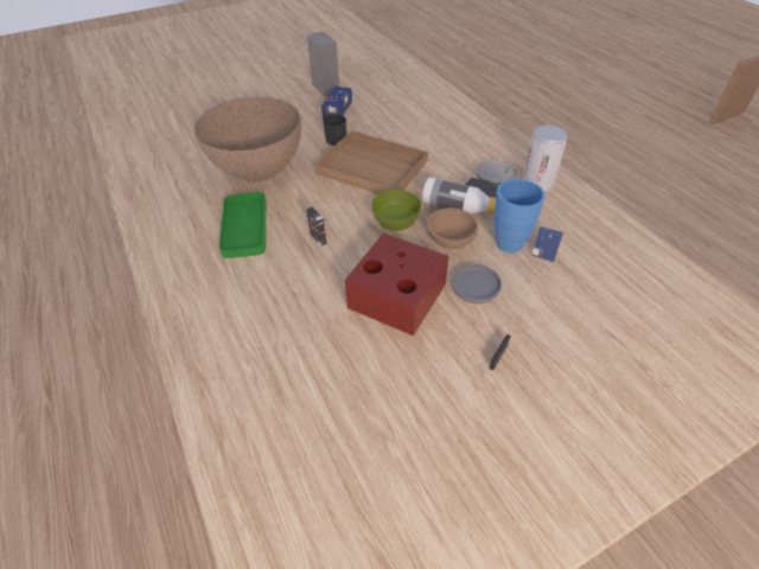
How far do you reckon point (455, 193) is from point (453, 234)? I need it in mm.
81 mm
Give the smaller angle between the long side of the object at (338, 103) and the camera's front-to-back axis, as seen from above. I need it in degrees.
16 deg
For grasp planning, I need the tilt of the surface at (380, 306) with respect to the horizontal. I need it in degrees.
90 deg
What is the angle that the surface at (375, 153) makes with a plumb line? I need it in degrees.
89 deg
